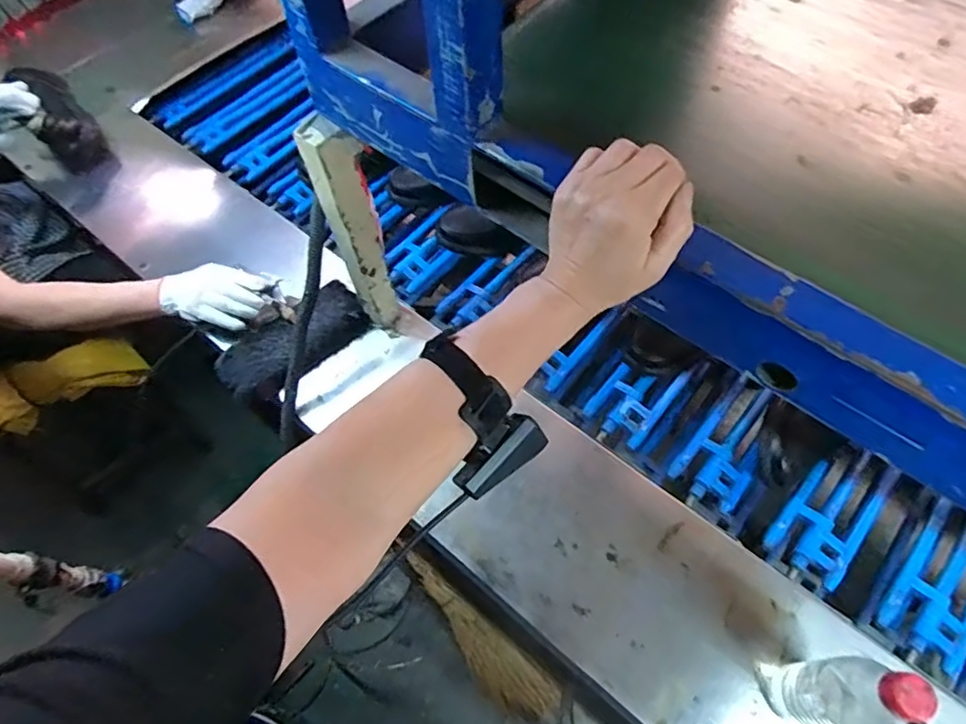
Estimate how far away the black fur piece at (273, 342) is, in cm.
86.1
